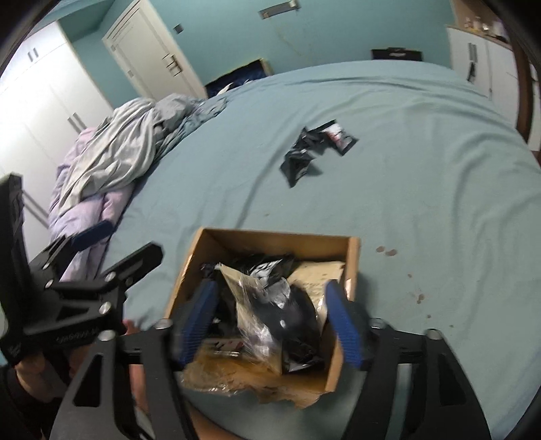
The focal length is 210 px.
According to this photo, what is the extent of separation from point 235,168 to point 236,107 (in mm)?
429

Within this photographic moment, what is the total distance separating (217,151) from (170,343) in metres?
0.508

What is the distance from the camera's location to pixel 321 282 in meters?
0.196

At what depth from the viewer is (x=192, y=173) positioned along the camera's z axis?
0.488 meters

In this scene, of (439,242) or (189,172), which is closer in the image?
(439,242)

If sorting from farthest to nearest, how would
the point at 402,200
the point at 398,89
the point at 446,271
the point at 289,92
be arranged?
the point at 289,92, the point at 398,89, the point at 402,200, the point at 446,271

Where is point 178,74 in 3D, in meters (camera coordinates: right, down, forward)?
(-1.011, -1.711, 1.650)

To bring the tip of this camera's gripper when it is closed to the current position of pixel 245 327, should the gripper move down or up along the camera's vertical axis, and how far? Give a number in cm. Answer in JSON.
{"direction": "down", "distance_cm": 5.4}

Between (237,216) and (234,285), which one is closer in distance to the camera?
(234,285)

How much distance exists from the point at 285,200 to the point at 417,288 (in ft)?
0.731

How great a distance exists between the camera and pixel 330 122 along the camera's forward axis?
13.55 inches

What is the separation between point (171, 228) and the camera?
38.9cm

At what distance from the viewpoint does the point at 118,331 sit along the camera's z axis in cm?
7.8

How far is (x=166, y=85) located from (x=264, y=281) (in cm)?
265.2

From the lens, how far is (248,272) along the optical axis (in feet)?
0.778

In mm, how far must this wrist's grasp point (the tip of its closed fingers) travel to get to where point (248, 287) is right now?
63

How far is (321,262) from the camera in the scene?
21.4 cm

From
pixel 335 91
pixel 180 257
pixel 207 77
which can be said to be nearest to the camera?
pixel 180 257

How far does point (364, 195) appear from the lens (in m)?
0.269

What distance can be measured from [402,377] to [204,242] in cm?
26.7

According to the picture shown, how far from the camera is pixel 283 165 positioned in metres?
0.344

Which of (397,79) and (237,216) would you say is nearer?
(237,216)

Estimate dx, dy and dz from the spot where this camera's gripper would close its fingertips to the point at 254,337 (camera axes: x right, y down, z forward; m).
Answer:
(-0.015, 0.061, 0.042)

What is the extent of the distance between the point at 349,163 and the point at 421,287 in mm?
220

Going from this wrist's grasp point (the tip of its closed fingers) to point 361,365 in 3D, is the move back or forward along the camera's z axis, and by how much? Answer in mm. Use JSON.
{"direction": "back", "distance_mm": 67}

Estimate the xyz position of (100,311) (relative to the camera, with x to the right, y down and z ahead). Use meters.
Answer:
(-0.087, 0.042, 0.075)

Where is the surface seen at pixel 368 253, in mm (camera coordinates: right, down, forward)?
(116, 27, 226)
